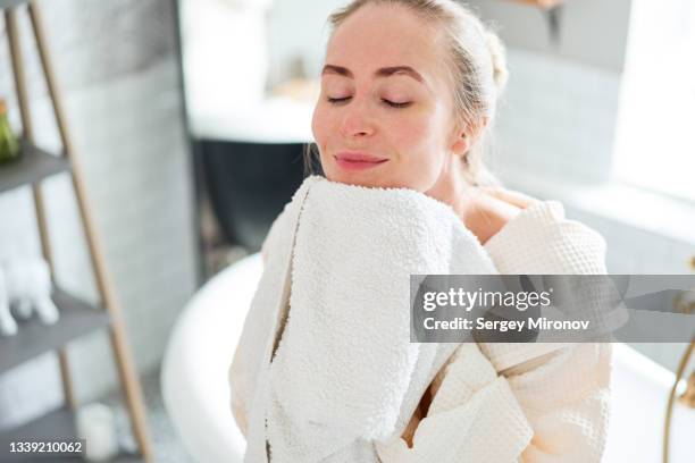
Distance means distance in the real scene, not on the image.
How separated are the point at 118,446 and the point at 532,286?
1522mm

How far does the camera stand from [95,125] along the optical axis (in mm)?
2354

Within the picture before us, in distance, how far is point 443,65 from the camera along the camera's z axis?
1.12m

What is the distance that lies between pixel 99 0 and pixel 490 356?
1.57 m

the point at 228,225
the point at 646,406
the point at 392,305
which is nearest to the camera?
the point at 392,305

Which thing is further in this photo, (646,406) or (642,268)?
(642,268)

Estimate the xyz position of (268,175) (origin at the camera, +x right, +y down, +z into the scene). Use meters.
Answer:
(-0.23, -0.16, 2.43)

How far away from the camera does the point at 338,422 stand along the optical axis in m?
1.08

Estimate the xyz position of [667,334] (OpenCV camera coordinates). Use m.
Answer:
(0.59, 0.19, 1.56)

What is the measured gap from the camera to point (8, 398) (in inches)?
94.6

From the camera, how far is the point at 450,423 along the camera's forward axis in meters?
1.13

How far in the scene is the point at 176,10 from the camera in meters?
2.35

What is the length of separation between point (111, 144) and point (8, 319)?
2.02ft

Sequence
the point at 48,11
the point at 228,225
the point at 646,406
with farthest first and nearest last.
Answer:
the point at 228,225 → the point at 48,11 → the point at 646,406

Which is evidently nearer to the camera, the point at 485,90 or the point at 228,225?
the point at 485,90

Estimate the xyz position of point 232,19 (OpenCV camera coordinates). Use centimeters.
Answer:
(-33, -60, 237)

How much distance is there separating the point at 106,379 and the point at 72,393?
0.23m

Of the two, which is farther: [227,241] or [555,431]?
[227,241]

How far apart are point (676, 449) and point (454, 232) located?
85cm

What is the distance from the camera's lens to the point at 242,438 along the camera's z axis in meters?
1.53

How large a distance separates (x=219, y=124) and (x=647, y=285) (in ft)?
4.91

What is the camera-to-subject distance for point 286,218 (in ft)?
3.98

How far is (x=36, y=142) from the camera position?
224 centimetres
